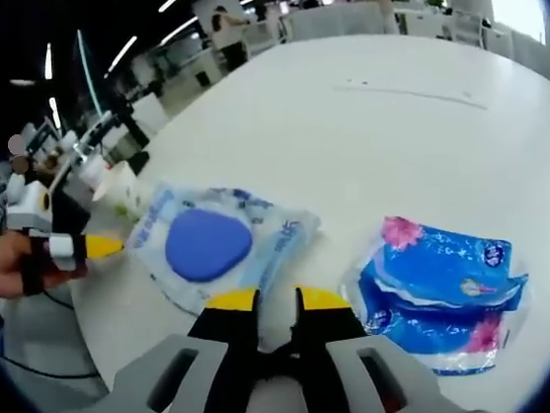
Compared to the spot at x=397, y=140, how much farther from the lens is the spot at x=184, y=90?
(A) 504.5 cm
(B) 347.9 cm
(B)

In this image, is the spot at x=435, y=156 over 7.7 cm away from the camera?
(A) Yes
(B) No
(A)

Check whether the distance from the camera to the spot at x=354, y=289 is below 5.3 cm.
(A) No
(B) Yes
(A)

Any idea how far the spot at x=277, y=281 is from the spot at x=184, y=90?
(A) 293.9 cm
(B) 474.5 cm
(C) 182.0 cm
(D) 112.7 cm
(B)

Between the spot at x=354, y=289 and the spot at x=435, y=156, what's the distance?
(A) 16.7 cm
(B) 23.5 cm
(C) 32.9 cm
(A)

